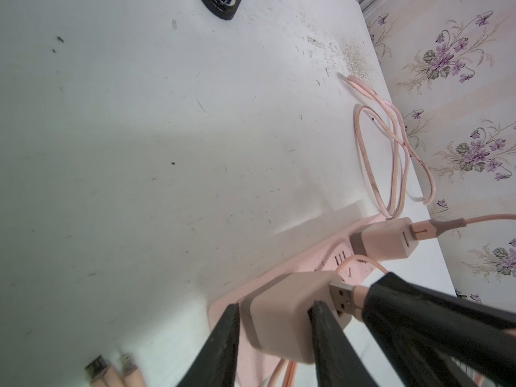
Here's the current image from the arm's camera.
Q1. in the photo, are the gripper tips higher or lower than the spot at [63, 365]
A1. In the photo, the gripper tips appear higher than the spot at [63, 365].

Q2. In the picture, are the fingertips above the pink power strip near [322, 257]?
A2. No.

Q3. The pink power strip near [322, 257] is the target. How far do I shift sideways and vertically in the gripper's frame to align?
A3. You'd move 3.7 centimeters right and 3.8 centimeters down.

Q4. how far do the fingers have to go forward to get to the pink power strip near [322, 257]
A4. 7.4 centimeters or so.

